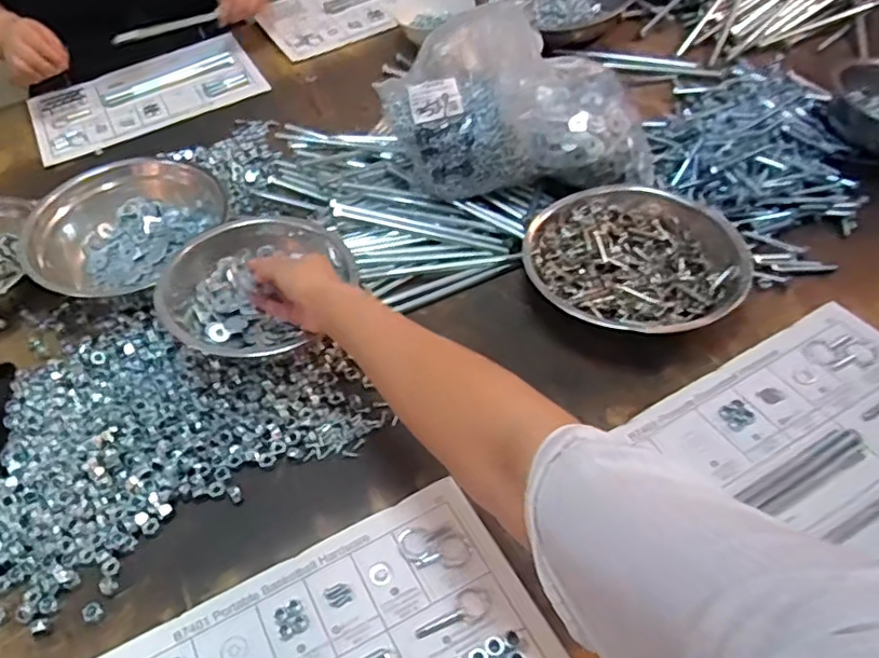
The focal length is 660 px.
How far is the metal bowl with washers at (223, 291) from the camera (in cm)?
72.2
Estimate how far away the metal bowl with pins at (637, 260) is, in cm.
73.3
